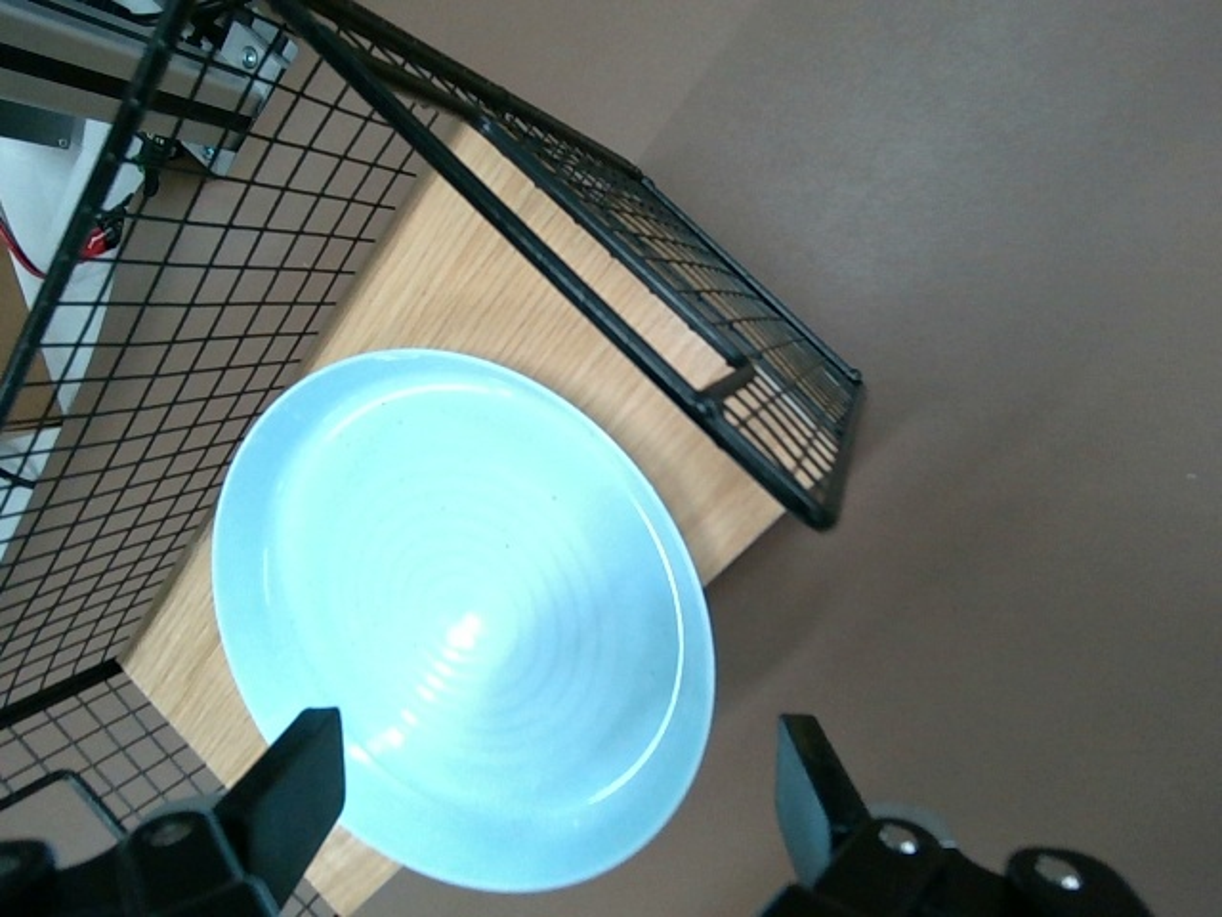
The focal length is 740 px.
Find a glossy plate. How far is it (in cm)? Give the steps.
Pixel: (447, 564)
Edges: (275, 401), (654, 834)
Span in pixels = sqrt((654 - 275)^2 + (834 - 401)^2) = 575 px
True span ≈ 18.0 cm
Depth = focal length * true span / span in pixels = 740 * 18.0 / 575 = 23.2 cm
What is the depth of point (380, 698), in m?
0.274
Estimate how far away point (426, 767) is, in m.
0.272
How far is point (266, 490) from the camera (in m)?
0.258
